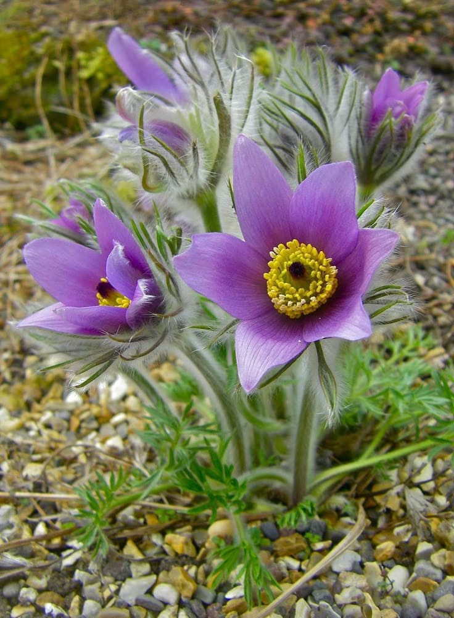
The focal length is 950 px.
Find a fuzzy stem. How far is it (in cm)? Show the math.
Pixel: (220, 400)
Edges: (188, 341), (248, 467)
Span in the image = √((248 - 188)² + (467 - 341)²) = 140 px
Actual span ≈ 4.1 cm
Distance from the camera = focal length · actual span / span in the image = 950 · 4.1 / 140 = 27.8 cm
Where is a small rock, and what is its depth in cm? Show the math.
Pixel: (135, 588)
Edges: (118, 597), (155, 575)
Span in the image = √((155 - 118)² + (597 - 575)²) = 43 px
Actual span ≈ 1.3 cm
Distance from the camera = focal length · actual span / span in the image = 950 · 1.3 / 43 = 28.7 cm
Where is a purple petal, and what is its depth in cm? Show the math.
Pixel: (260, 197)
Edges: (243, 135), (267, 258)
Span in the image = √((267 - 243)² + (258 - 135)²) = 125 px
Actual span ≈ 3.2 cm
Distance from the camera = focal length · actual span / span in the image = 950 · 3.2 / 125 = 24.3 cm
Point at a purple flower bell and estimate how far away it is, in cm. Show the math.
Pixel: (287, 261)
Edges: (252, 389), (317, 169)
Span in the image = √((317 - 252)² + (389 - 169)²) = 229 px
Actual span ≈ 5.9 cm
Distance from the camera = focal length · actual span / span in the image = 950 · 5.9 / 229 = 24.5 cm
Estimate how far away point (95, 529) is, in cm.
29.2
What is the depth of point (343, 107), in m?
0.296
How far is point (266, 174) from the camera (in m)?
0.242
